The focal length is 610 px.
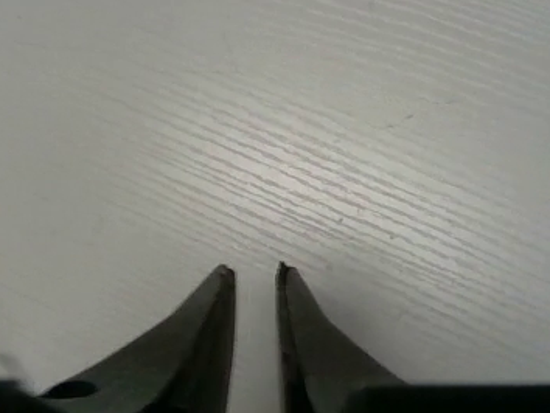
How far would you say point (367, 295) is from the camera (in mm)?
213

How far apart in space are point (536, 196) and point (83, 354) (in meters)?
0.17

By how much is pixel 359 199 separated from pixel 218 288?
0.10 metres

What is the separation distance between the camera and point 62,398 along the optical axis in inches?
2.79

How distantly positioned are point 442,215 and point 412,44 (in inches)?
2.46

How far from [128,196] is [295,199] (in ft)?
0.20

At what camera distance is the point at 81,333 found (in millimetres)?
223

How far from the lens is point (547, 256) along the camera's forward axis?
0.680ft

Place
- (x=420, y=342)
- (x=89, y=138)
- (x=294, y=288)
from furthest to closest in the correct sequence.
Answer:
(x=89, y=138)
(x=420, y=342)
(x=294, y=288)

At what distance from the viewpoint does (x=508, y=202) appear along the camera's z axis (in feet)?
0.69

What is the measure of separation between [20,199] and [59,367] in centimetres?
6.4

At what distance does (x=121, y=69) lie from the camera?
230mm

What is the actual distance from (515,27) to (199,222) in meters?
0.13

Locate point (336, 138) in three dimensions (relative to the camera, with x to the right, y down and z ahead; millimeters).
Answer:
(22, -24, 219)

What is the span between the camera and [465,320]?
20.8 centimetres

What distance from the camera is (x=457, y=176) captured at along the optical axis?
213 millimetres

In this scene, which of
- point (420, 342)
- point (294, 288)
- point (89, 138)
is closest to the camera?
point (294, 288)

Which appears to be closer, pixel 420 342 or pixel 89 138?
pixel 420 342

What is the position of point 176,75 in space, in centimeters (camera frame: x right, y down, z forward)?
(-3.7, -4.9, 22.8)

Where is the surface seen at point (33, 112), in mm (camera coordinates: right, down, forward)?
(-92, -36, 233)

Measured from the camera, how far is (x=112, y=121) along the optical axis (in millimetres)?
229

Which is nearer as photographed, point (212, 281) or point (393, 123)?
point (212, 281)

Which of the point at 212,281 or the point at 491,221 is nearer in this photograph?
the point at 212,281
